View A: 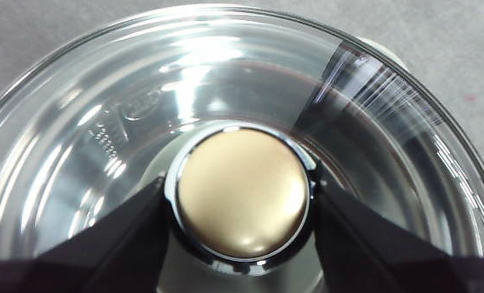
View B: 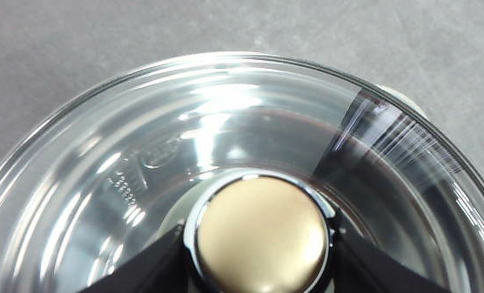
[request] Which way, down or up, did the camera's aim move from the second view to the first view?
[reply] down
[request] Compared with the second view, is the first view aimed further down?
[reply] yes
